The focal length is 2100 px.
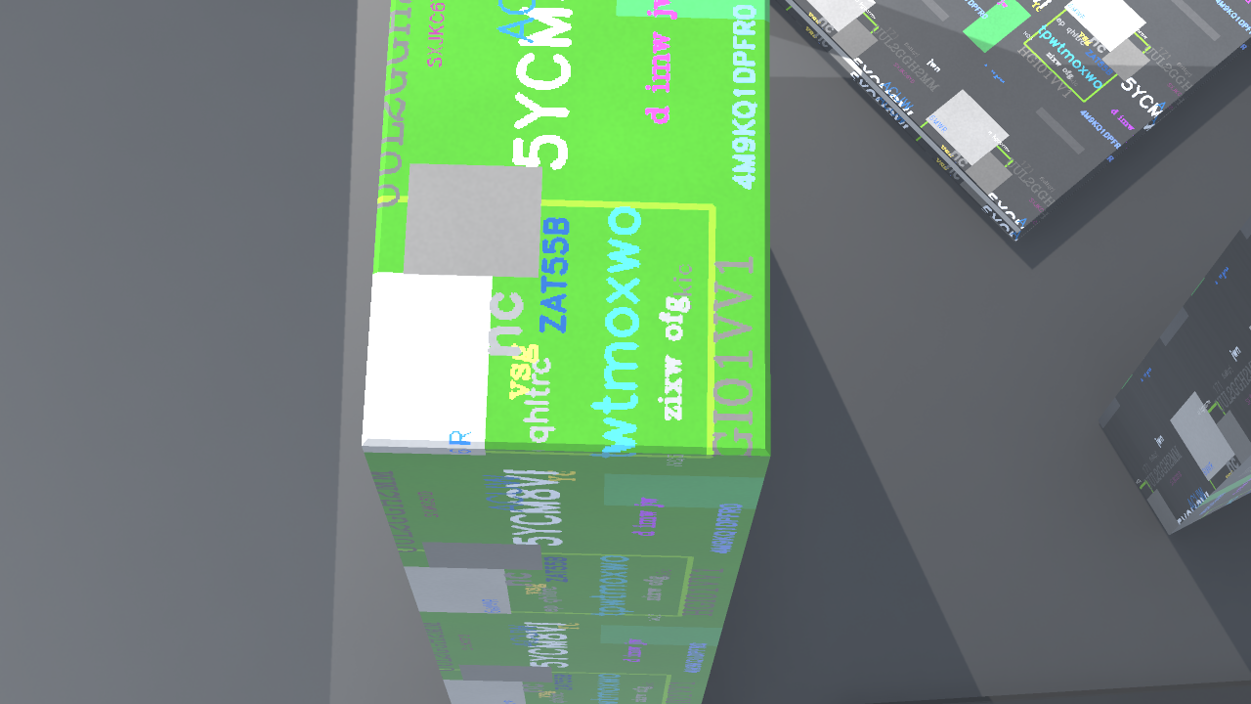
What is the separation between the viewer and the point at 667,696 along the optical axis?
1.489ft

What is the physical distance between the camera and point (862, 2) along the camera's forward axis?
0.622 metres

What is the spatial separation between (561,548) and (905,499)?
263 mm

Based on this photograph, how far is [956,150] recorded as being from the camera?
23.87 inches

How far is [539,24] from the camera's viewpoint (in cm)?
30.5

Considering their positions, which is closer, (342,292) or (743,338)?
(743,338)

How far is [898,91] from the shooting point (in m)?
0.612

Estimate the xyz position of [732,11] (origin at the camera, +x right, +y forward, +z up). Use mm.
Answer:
(16, 306, 50)

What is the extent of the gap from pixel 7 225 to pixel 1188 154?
344mm

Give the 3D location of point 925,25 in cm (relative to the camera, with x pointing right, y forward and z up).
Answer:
(8.8, 62.0, 9.6)

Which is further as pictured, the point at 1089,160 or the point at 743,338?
the point at 1089,160

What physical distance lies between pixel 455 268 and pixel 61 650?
1.030 ft

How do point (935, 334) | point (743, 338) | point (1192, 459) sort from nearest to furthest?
point (743, 338), point (1192, 459), point (935, 334)

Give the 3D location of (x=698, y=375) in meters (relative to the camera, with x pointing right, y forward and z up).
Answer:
(0.010, 0.287, -0.003)

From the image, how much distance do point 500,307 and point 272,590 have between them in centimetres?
29.9

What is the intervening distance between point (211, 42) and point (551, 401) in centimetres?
37.1

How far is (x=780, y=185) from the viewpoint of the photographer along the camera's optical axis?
61.3 centimetres

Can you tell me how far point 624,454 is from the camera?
0.934 ft

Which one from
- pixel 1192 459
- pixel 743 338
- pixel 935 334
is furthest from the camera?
pixel 935 334

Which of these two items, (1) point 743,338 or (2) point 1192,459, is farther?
(2) point 1192,459

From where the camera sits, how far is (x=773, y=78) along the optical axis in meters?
0.624

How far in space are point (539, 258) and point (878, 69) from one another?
340mm

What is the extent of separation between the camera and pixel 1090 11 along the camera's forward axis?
0.622 m
